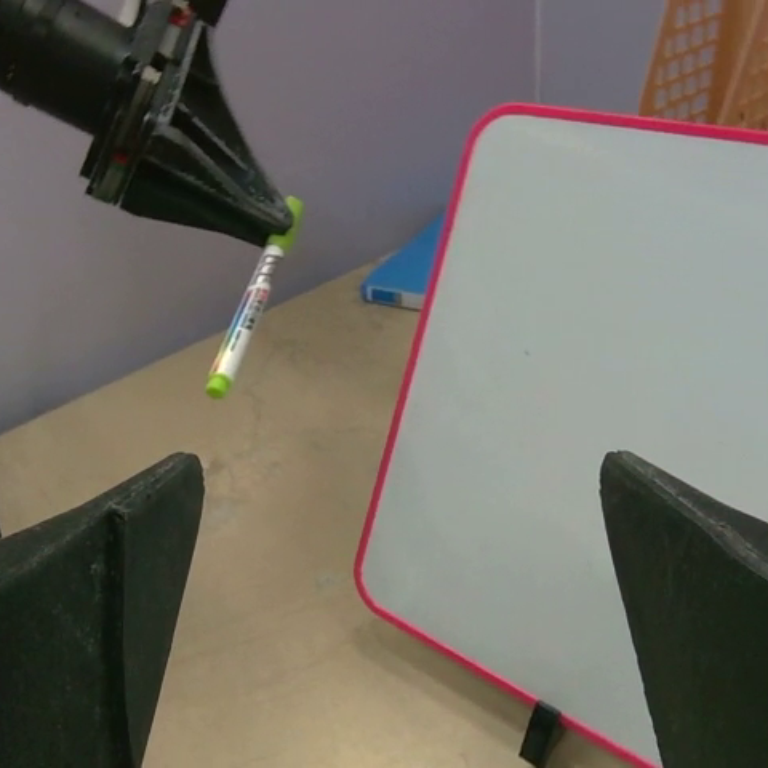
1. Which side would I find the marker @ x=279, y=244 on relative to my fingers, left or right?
Left.
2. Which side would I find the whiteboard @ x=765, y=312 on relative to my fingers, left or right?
Right.
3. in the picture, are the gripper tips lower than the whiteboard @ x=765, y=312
Yes.
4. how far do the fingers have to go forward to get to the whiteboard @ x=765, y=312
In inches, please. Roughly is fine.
~5 in.
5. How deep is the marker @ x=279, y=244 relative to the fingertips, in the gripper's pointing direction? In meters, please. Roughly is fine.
~0.21 m.
